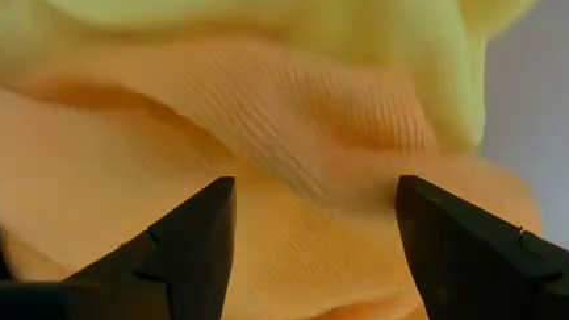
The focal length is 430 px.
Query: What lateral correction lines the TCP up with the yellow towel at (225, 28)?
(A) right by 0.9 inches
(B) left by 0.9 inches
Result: B
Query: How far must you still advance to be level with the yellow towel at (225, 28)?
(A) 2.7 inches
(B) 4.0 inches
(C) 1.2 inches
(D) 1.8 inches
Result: C
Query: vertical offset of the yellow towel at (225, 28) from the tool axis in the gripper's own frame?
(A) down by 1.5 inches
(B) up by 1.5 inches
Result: B
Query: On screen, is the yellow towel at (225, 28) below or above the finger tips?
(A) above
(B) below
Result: A
